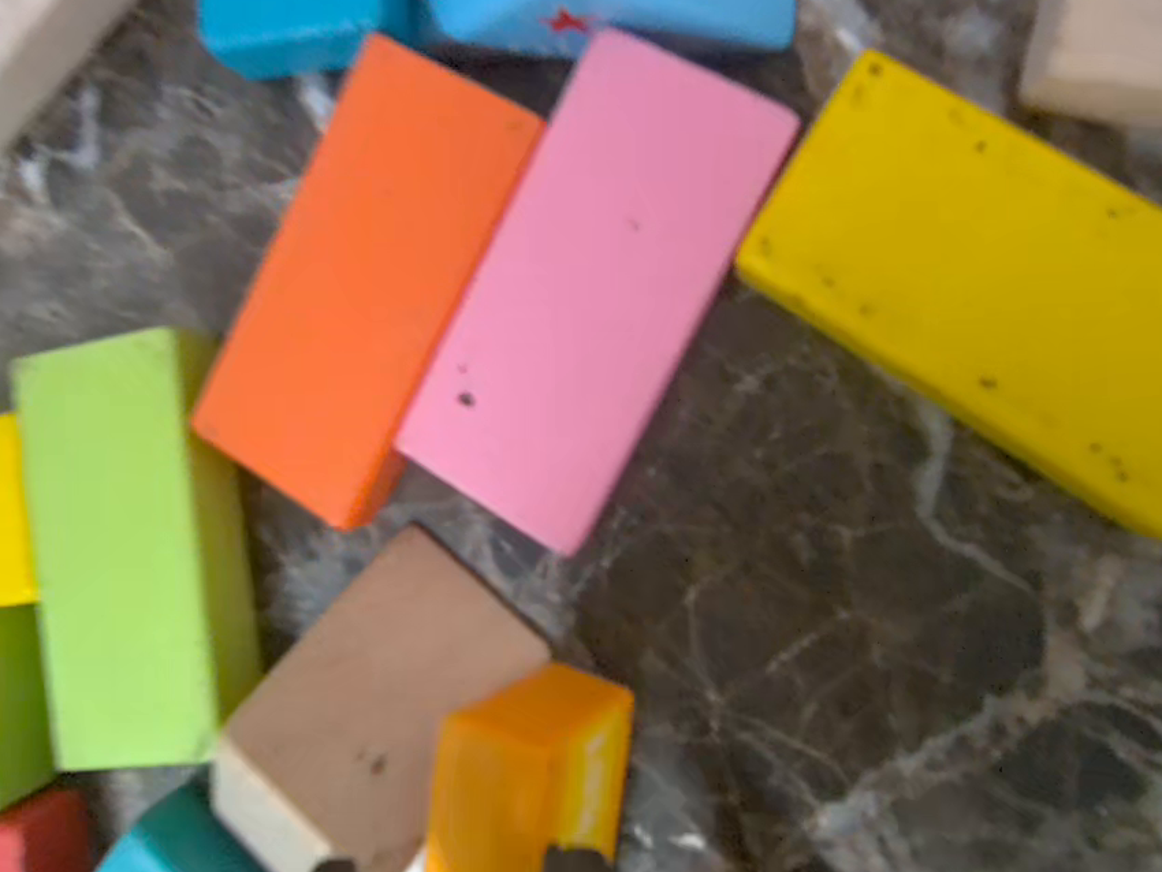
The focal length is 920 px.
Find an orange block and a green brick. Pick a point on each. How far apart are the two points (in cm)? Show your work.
Orange block: at (427, 148), depth ≈ 12.7 cm
Green brick: at (136, 495), depth ≈ 13.9 cm
Difference across the image ≈ 6.4 cm
Depth difference = 13.9 − 12.7 = 1.2 cm
Distance = √(difference across the image² + depth difference²) = √(6.4² + 1.2²) = 6.5 cm
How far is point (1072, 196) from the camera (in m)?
0.107
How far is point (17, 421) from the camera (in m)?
0.146
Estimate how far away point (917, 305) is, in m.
0.111
